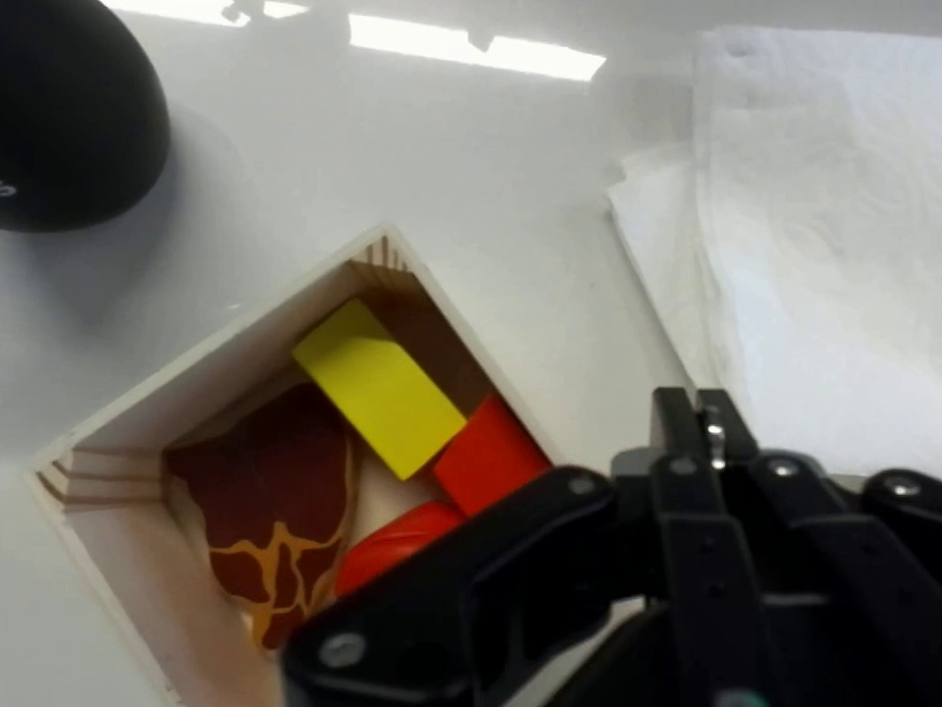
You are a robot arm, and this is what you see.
Query: Measure the width of the yellow block from the image. Round it. Tell me briefly.
Result: Something like 0.03 m.
Query: From this vantage point, how far off is the yellow block? Round it. Tell me briefly.
Result: It's roughly 0.24 m from the lens.
Query: From end to end, how long is the yellow block? Round it. Tell me briefly.
Result: 0.06 m or so.
Query: need distance the yellow block located at (397, 408) to the wooden box located at (101, 484)
Round it. Tell me briefly.
Result: Looks like 0.09 m.
Query: Compute the depth of the wooden box in camera coordinates. Round it. Tell me briefly.
Result: Its depth is about 0.23 m.
